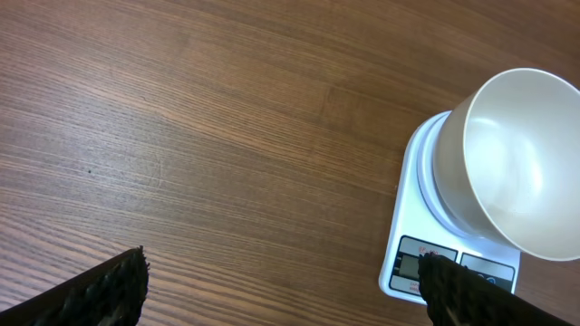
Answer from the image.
- In which direction and by how much should the end effector translate sideways to align with the white scale at (428, 231)? In centimetres, please. Digits only. Positive means right.
= +14.2
- The white scale at (428, 231) — depth? In centimetres, please. Digits only.
= 30.0
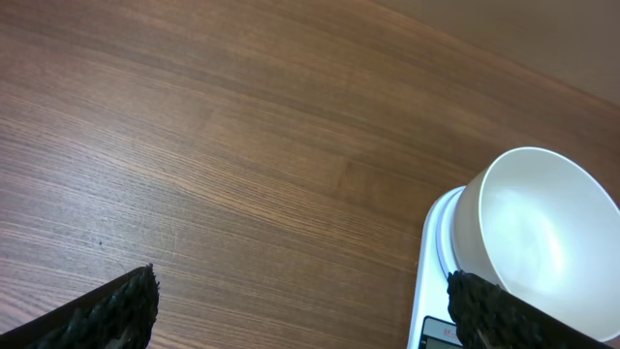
- In which direction and by how much should the end effector translate sideways to align with the scale at (433, 329)? In centimetres, please. Digits only. Use signs: + is right.
= +11.7
- The scale at (433, 329) — depth? In centimetres, please. Digits only.
= 29.6
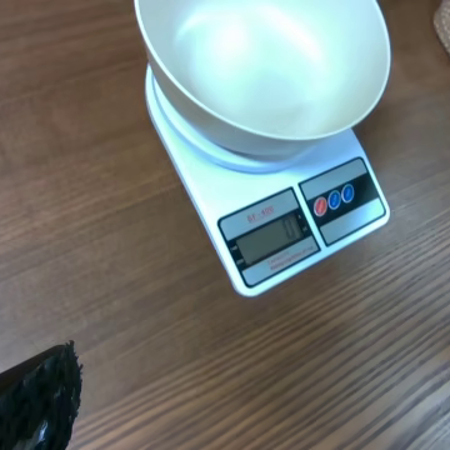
- In which direction and by how much should the end effector translate sideways to align with the scale at (285, 210)? In centimetres, please. Digits only. Count right as positive.
= +0.7
- The scale at (285, 210) — depth? In centimetres, please. Digits only.
= 31.1
